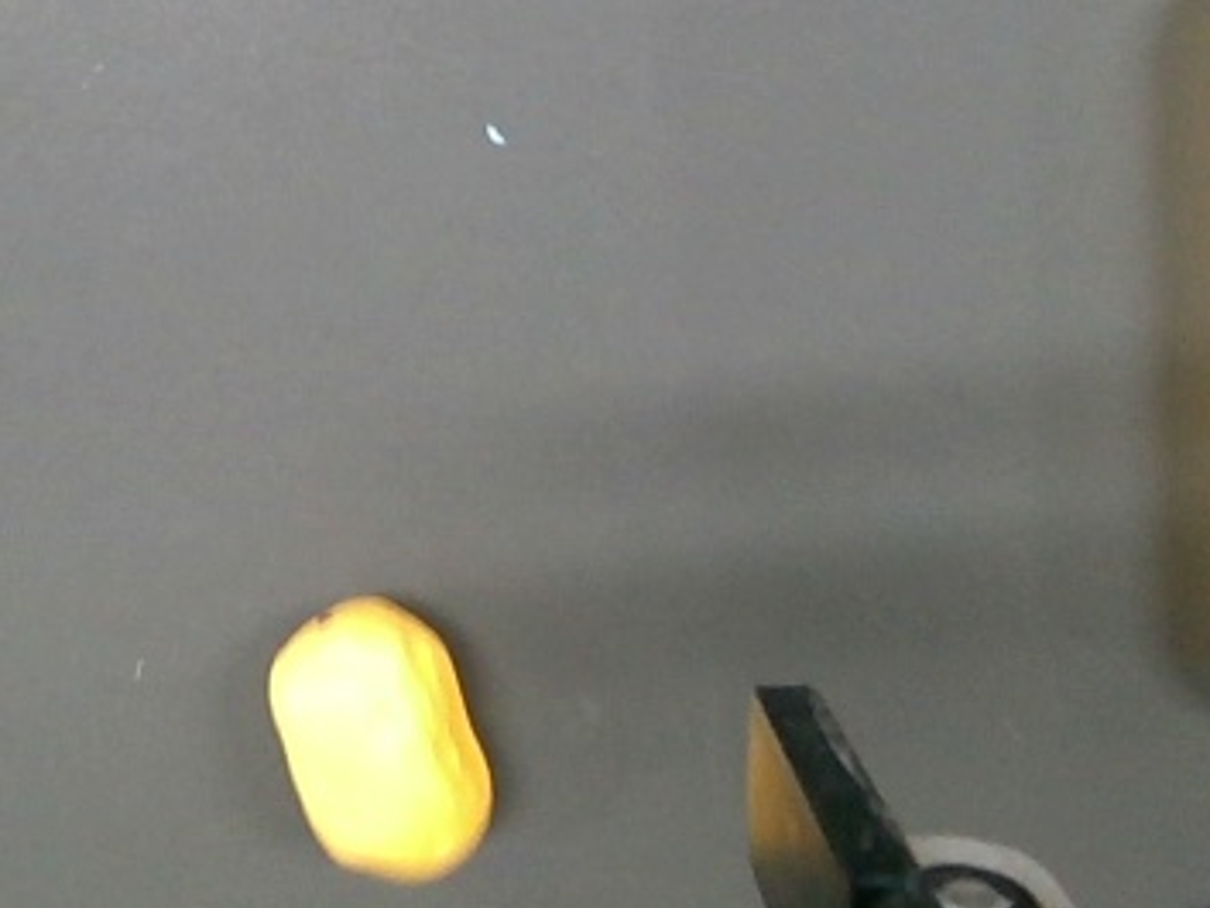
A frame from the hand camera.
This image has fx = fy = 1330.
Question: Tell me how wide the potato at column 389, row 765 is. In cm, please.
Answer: 6 cm

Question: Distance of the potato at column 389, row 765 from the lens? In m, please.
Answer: 0.42 m

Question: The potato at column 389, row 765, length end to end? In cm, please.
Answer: 9 cm

